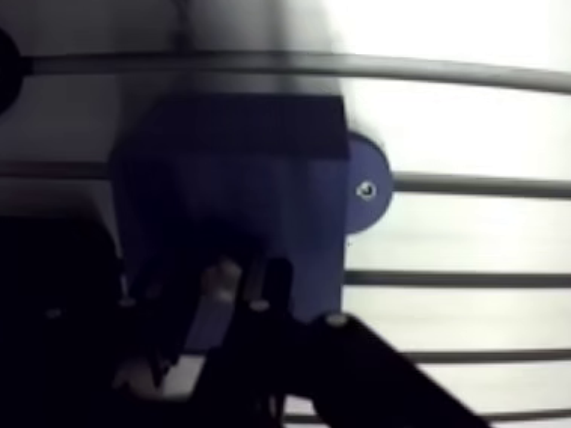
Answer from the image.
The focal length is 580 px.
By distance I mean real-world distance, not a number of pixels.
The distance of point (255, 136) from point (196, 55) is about 0.065 m.
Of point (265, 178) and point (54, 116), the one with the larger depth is point (54, 116).
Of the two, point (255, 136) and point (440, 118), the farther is point (440, 118).
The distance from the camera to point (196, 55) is 0.229 m.
